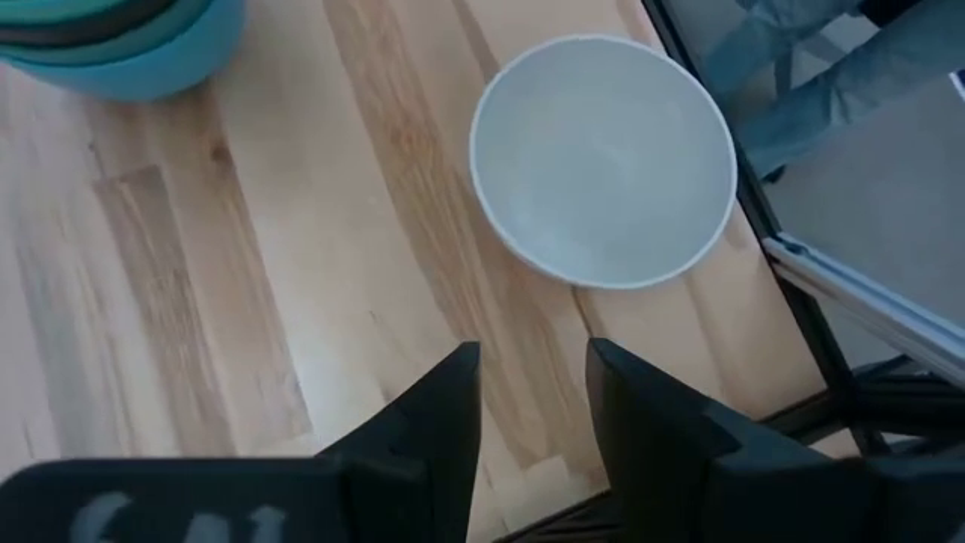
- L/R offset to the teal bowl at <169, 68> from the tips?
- Left by 18.3cm
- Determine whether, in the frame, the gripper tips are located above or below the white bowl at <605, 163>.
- Below
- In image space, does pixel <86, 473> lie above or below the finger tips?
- Below
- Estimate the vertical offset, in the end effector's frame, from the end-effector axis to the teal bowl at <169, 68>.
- Up by 7.2cm
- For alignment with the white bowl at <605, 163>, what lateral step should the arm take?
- Right by 7.2cm
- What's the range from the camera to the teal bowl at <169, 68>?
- 26.1cm
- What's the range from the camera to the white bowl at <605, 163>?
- 34.4cm
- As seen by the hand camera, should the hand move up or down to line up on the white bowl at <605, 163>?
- Up
